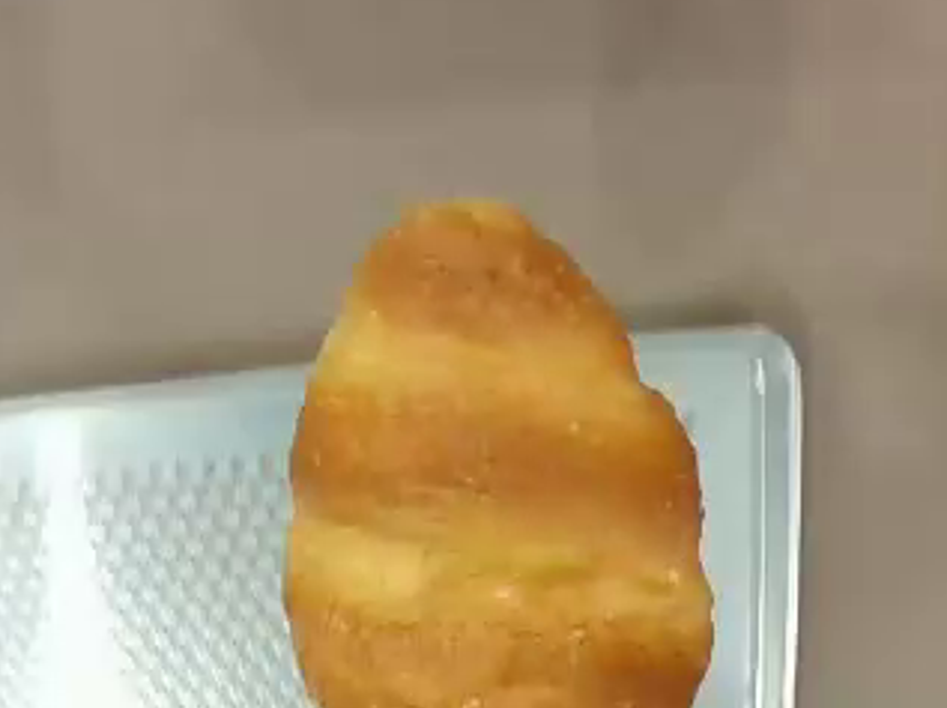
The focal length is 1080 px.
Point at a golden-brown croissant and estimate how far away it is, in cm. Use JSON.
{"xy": [497, 581], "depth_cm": 10.3}
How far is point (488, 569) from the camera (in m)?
0.103
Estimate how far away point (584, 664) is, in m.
0.103
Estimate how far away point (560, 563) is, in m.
0.104
